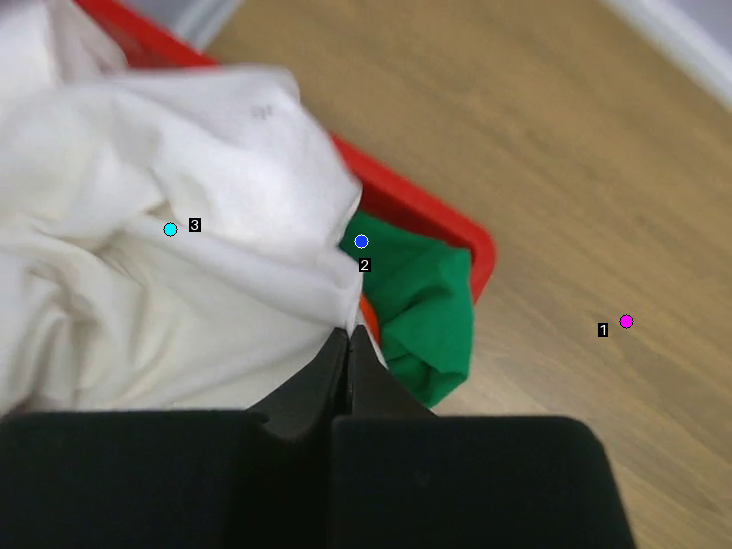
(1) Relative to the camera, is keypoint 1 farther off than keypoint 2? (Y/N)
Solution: Y
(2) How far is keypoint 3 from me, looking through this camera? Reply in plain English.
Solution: That's 179 mm.
